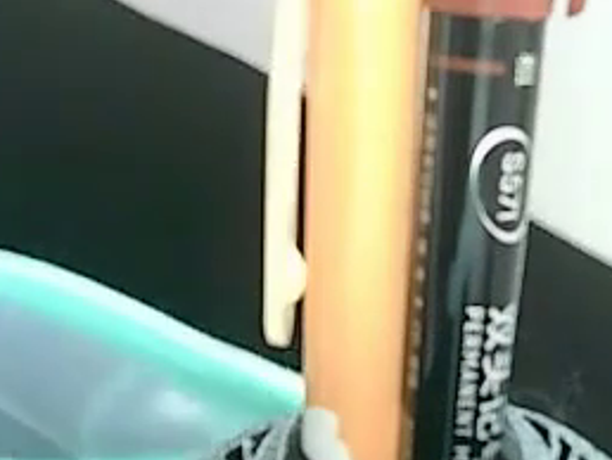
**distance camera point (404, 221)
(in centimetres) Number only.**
11.9

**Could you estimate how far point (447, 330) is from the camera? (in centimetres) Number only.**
11.9

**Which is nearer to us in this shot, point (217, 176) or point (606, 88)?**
point (606, 88)

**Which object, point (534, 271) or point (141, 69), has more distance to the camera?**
point (141, 69)

